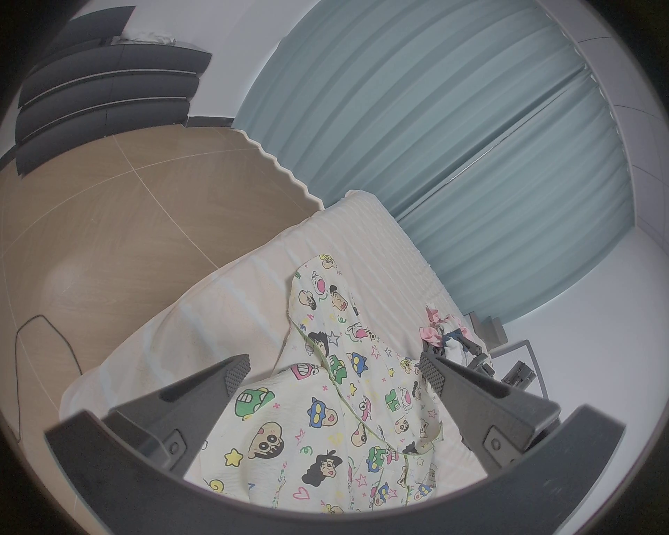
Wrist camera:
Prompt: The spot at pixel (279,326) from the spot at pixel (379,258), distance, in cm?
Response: approx 48.7 cm

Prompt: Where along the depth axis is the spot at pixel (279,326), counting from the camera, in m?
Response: Approximately 0.275 m.

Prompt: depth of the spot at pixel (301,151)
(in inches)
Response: Approximately 51.0 in.

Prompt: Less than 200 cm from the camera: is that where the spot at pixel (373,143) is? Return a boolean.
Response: true

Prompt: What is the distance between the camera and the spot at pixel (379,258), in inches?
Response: I'd say 26.3 in.

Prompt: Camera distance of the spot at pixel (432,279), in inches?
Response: 42.0 in.

